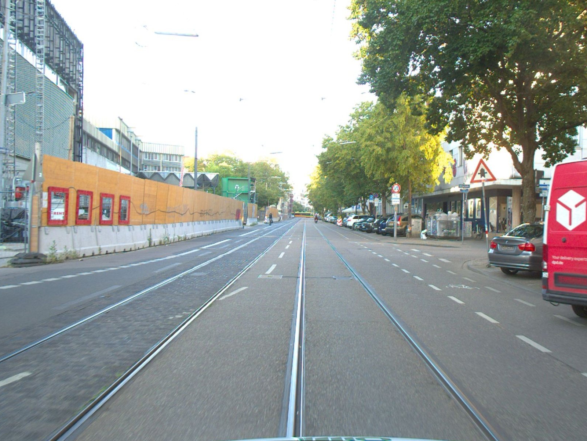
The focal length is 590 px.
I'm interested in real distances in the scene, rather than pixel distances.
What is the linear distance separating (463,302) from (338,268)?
20.3 feet

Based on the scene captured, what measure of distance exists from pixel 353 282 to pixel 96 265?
7488 millimetres

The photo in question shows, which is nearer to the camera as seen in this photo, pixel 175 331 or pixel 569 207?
pixel 175 331

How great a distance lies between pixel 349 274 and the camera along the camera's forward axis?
1490 centimetres

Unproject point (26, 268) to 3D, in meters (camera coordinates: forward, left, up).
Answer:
(15.48, 6.87, -1.18)

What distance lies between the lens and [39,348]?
21.6 ft

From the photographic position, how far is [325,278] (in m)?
14.1

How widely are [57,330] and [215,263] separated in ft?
33.2

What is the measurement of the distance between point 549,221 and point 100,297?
7628 millimetres

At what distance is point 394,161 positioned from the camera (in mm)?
40730

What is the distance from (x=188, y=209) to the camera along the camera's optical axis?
37.1m

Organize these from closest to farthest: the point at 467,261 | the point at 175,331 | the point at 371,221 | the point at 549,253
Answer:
the point at 175,331 → the point at 549,253 → the point at 467,261 → the point at 371,221

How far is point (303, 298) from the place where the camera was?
36.2 feet

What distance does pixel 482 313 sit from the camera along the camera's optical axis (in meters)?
9.54

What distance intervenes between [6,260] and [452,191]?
118ft

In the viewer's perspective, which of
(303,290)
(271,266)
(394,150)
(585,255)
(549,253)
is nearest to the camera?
(585,255)

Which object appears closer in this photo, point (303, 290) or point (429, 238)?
point (303, 290)

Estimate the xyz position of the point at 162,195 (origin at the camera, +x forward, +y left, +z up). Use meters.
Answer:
(30.41, 6.66, 1.20)

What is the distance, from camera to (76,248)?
19.3 metres

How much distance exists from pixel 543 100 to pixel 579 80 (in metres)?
4.94

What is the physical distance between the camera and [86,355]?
20.6 feet

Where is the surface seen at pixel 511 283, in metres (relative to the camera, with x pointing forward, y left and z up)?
(14.03, -5.22, -1.44)
